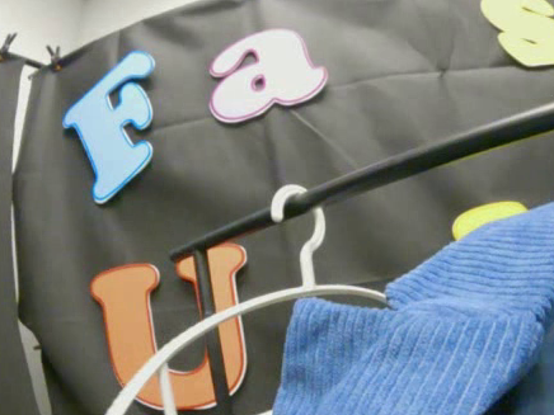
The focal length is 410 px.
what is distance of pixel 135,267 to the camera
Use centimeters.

Close to 66.0 cm.

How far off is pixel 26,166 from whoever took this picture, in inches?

Roughly 30.7 in.

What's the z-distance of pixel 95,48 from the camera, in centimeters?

The camera is 87.9 cm from pixel 95,48.

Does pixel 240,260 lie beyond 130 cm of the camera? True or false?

False

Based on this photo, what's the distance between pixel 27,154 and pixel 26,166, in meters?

I'd say 0.038 m.

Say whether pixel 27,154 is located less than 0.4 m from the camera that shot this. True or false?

False

